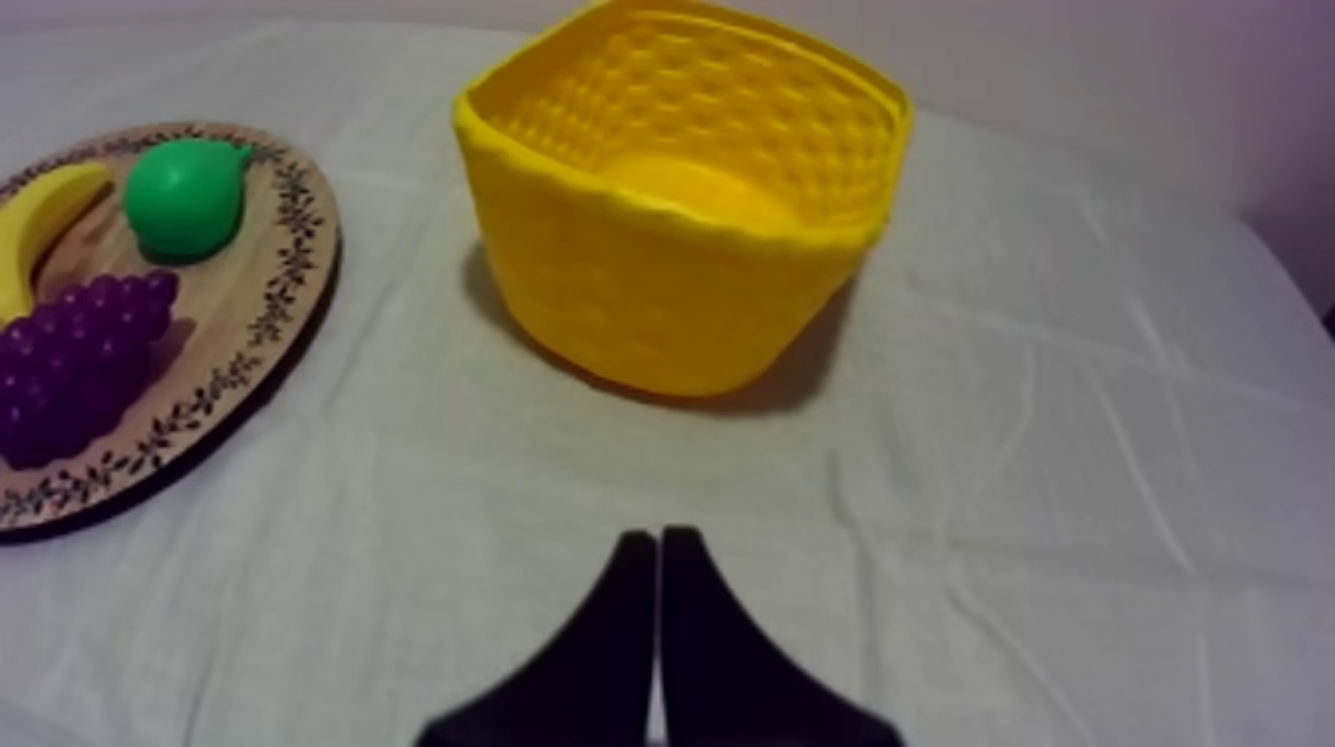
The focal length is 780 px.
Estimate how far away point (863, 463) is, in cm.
34.4
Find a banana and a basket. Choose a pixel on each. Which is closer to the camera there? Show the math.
Banana: pixel (48, 203), depth ≈ 31.9 cm
Basket: pixel (684, 142), depth ≈ 46.5 cm
Depths: 31.9 < 46.5
Answer: banana
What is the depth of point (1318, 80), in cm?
57.4
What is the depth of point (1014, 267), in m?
0.484
